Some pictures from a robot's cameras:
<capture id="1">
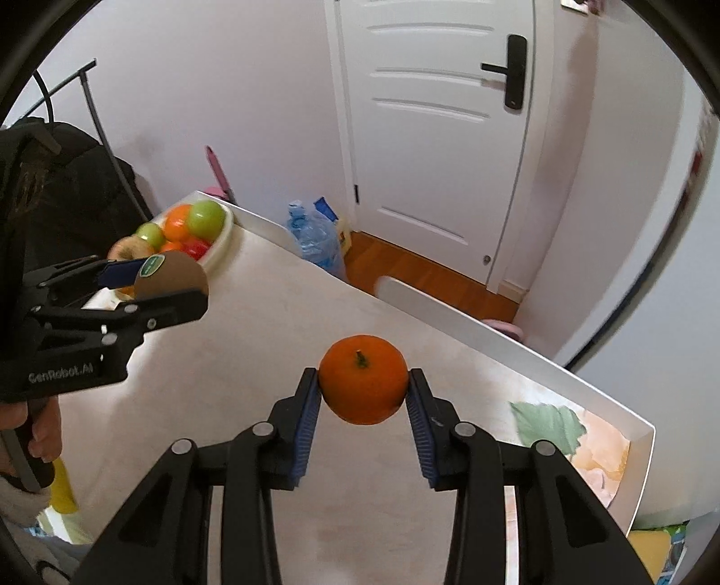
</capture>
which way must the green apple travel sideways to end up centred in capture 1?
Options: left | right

right

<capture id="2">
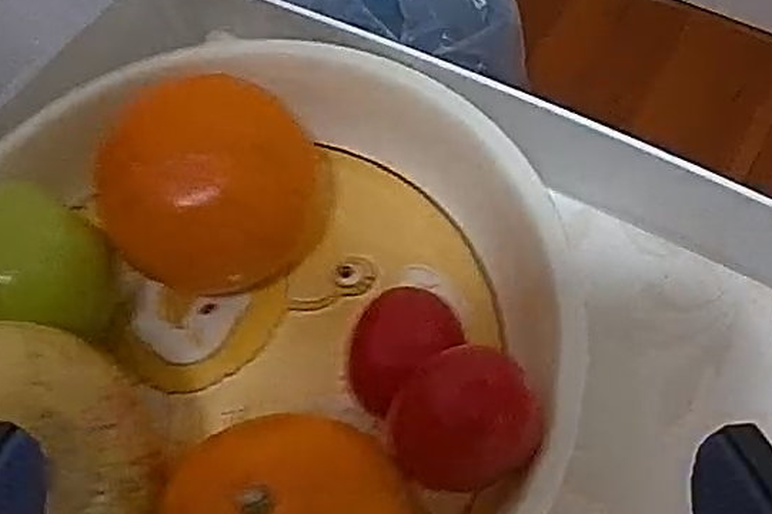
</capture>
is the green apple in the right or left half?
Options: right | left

left

